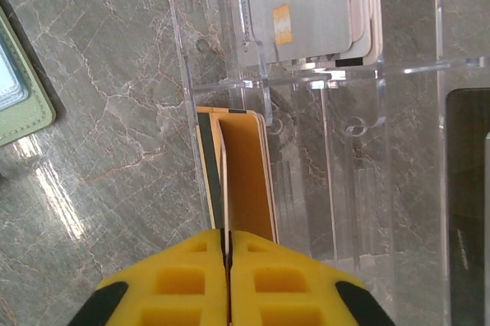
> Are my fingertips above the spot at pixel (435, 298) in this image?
Yes.
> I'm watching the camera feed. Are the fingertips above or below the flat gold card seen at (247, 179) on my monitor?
Below.
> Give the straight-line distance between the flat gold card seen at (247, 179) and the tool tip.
Approximately 2.3 cm.
